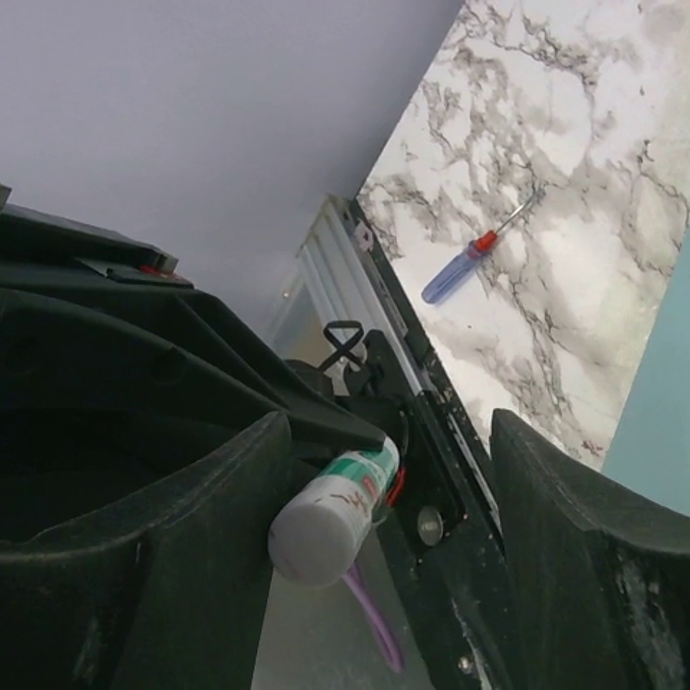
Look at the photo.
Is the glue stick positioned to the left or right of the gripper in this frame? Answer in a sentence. Horizontally, the glue stick is offset from the gripper to the left.
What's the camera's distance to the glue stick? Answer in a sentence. The glue stick sits 0.122 m from the camera.
